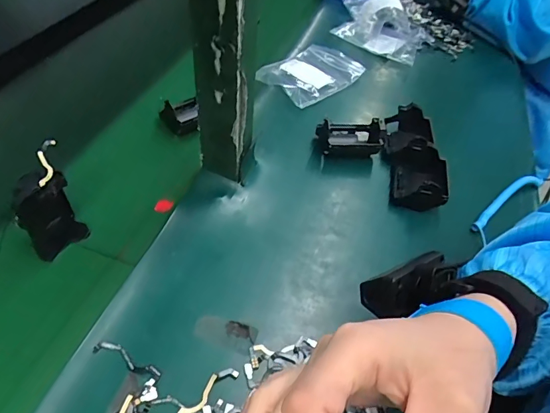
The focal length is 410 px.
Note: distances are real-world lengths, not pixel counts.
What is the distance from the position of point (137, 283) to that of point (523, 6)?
2.352 feet

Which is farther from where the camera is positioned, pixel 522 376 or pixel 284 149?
pixel 284 149

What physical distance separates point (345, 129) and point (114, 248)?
30.3cm

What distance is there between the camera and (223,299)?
0.344 m

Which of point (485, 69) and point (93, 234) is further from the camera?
point (485, 69)

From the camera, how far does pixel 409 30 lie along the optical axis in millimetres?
690

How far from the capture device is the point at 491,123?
2.846 ft

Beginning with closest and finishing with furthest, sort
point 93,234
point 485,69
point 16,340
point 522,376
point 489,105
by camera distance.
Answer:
point 522,376, point 16,340, point 93,234, point 485,69, point 489,105

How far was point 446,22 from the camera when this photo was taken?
75.3cm

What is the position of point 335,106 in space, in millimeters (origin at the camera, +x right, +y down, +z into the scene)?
(80, -132, 543)

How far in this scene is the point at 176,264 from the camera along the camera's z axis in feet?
1.175

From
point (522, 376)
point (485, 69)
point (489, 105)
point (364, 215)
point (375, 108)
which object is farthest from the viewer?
point (489, 105)

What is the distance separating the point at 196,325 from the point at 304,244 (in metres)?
0.125

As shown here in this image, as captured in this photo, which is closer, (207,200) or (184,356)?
(184,356)

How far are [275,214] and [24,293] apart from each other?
228 millimetres

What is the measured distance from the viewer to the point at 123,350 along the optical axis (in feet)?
1.002

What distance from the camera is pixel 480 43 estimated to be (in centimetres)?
72.2

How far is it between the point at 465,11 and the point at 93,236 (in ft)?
2.407

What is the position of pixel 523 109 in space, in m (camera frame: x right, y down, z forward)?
(0.512, -0.200, 0.847)

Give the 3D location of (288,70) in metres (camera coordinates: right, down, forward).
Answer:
(0.020, -0.193, 0.582)

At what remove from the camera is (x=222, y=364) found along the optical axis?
30.7cm

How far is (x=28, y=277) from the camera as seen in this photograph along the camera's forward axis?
1.123 ft

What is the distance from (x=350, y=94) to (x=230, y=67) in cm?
29.3
